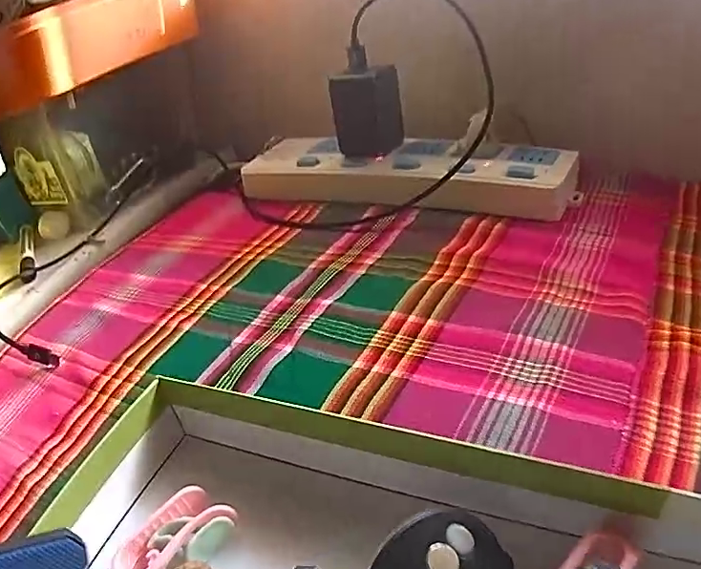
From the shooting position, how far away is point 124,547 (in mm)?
190

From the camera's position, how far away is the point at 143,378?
0.305 m

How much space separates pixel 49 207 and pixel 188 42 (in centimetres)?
21.6

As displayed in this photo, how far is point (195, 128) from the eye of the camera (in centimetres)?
61.2

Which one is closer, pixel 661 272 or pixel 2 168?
pixel 661 272

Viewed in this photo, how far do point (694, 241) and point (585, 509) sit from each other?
0.810ft

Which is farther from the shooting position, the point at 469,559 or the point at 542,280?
the point at 542,280

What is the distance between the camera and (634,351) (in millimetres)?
255

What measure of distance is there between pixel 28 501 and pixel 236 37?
1.538 ft

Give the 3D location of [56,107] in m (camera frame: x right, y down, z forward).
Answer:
(-0.265, -0.173, 0.470)

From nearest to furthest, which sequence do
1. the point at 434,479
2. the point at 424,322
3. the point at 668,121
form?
the point at 434,479 → the point at 424,322 → the point at 668,121

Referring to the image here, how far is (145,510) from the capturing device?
0.738 ft

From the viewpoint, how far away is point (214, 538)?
0.646 ft

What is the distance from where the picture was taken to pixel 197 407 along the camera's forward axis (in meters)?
0.241

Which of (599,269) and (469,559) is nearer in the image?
(469,559)

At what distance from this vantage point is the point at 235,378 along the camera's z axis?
28.6 centimetres

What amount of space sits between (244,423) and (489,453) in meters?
0.104

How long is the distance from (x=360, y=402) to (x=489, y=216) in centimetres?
18.7

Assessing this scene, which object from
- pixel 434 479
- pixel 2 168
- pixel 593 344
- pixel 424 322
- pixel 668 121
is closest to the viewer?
pixel 434 479

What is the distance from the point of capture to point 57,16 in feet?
1.345

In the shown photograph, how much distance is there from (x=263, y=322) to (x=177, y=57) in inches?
14.79

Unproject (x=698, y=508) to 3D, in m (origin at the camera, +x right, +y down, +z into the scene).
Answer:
(0.104, 0.063, 0.144)

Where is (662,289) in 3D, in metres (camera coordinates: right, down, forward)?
(0.171, -0.004, 0.296)
